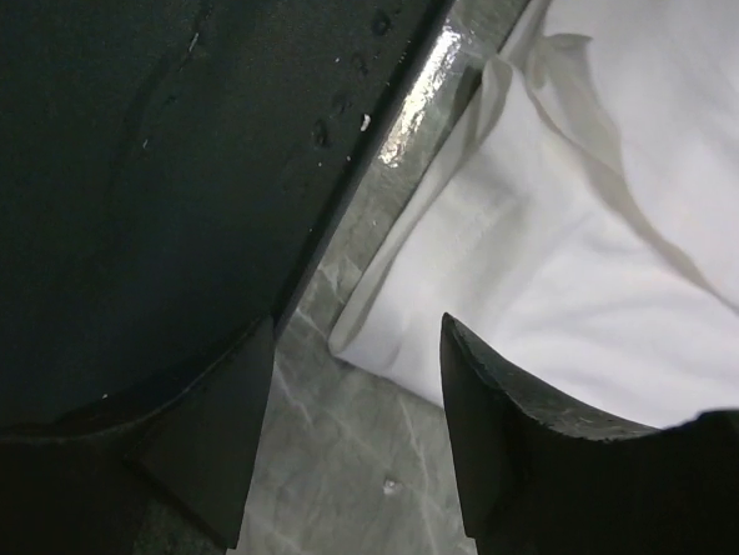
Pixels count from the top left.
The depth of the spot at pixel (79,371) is 6.5 in.
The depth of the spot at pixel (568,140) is 7.3 in.
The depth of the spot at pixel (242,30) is 6.0 in.
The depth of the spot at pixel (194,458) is 3.4 in.
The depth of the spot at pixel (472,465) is 4.0 in.
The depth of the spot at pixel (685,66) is 7.8 in.
